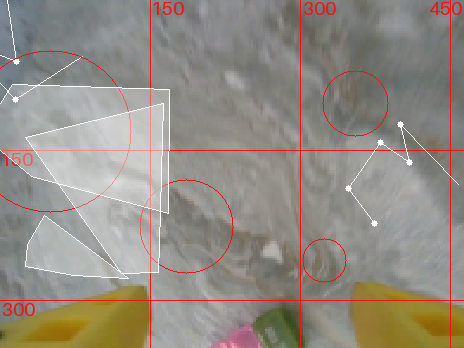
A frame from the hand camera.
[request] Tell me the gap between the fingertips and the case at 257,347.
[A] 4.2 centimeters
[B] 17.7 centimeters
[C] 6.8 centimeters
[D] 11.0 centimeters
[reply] [B] 17.7 centimeters
